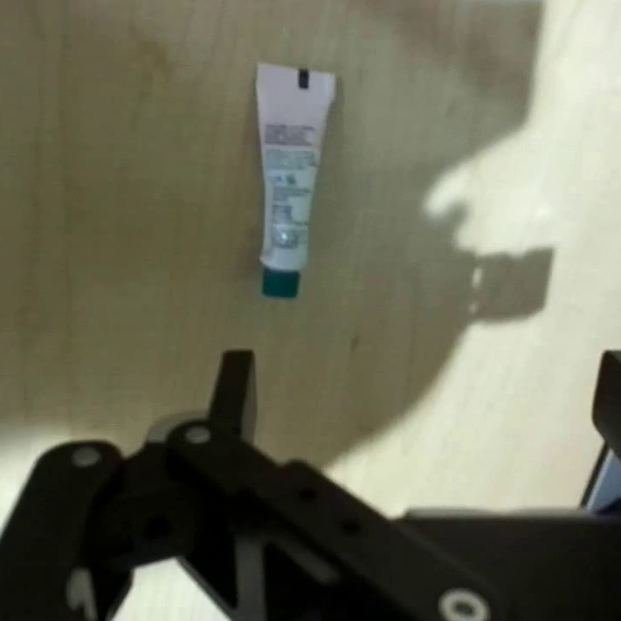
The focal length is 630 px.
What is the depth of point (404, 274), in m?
0.237
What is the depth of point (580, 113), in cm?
24.5
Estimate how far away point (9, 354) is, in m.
0.184
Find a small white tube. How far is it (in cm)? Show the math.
Position in the image: (297, 91)
Opposite edges: (275, 297), (298, 69)
Size in the image = sqrt((298 - 275)**2 + (297 - 69)**2) = 229 px
Physical size ~ 7.0 cm
Depth = focal length * physical size / size in the image = 630 * 7.0 / 229 = 19.3 cm
